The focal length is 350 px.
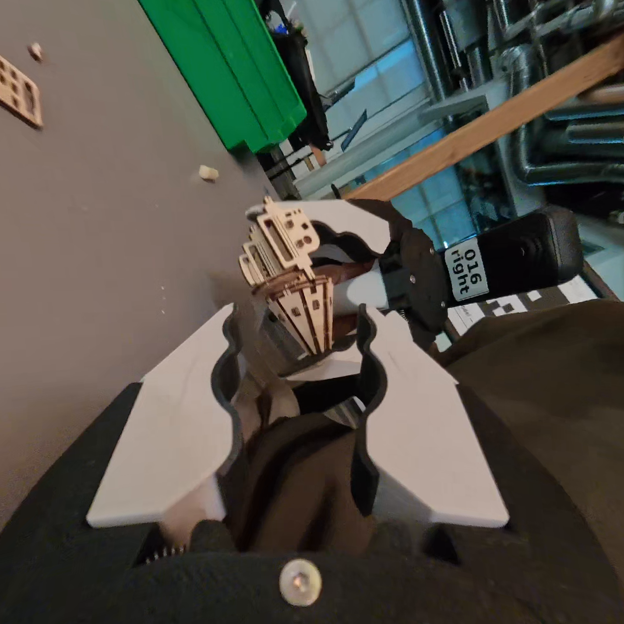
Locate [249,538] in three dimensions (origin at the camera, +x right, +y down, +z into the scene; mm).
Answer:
(-36, 131, 190)

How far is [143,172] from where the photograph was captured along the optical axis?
9.04 inches

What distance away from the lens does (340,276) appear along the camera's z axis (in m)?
0.264

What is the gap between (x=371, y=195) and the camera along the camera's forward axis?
111.66 inches

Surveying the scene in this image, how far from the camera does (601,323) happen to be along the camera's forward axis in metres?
0.339

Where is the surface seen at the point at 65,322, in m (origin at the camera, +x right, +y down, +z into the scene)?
(-0.088, 0.004, 0.125)

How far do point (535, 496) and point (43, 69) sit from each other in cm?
26.4

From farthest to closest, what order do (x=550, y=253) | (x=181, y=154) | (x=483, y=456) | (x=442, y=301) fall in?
(x=181, y=154) → (x=442, y=301) → (x=550, y=253) → (x=483, y=456)

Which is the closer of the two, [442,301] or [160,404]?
[160,404]

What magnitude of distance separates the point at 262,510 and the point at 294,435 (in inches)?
2.85

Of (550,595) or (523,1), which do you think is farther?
(523,1)

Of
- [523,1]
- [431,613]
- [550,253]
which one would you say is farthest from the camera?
[523,1]

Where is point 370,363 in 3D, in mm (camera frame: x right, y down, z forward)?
(17, 16, 104)

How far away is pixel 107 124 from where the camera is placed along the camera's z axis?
0.217 m

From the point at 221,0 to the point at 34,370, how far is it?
0.429 metres

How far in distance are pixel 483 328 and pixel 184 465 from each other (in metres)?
0.421

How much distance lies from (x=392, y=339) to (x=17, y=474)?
111 mm

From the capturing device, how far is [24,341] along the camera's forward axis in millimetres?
108

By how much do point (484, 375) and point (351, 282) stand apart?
179 millimetres

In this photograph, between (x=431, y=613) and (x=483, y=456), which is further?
(x=483, y=456)

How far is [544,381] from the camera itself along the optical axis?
301 millimetres

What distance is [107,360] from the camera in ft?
0.438

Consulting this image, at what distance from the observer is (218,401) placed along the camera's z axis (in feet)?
0.278
